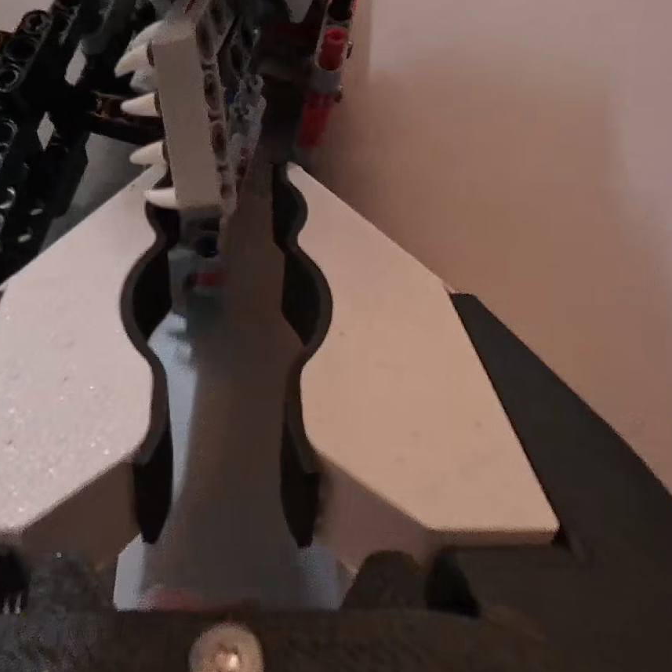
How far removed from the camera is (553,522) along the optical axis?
0.073 m

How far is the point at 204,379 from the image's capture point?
16.6cm

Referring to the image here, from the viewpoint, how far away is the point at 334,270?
0.099 m

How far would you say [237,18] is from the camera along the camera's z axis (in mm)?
106

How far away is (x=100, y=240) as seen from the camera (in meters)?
0.097

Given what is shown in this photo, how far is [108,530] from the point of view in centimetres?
7.2

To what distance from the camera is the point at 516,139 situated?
7.49 inches

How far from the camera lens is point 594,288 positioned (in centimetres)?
17.7

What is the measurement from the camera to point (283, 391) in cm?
16.6
